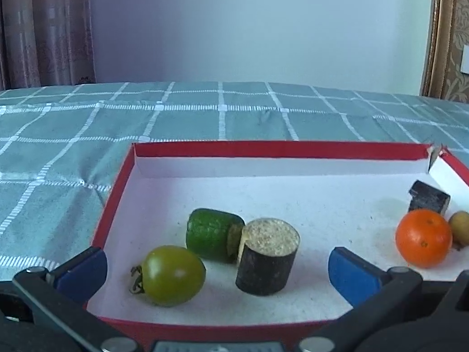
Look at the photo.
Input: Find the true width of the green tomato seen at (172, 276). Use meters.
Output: approximately 0.035 m
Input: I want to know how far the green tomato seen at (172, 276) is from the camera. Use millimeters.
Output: approximately 169 mm
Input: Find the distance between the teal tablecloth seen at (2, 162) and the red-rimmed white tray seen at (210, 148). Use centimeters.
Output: approximately 23.8 cm
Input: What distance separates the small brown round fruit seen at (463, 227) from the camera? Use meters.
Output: approximately 0.213 m
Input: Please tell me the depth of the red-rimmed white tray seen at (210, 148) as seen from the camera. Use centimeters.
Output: approximately 30.3 cm
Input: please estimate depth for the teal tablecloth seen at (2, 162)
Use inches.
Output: approximately 12.8 in
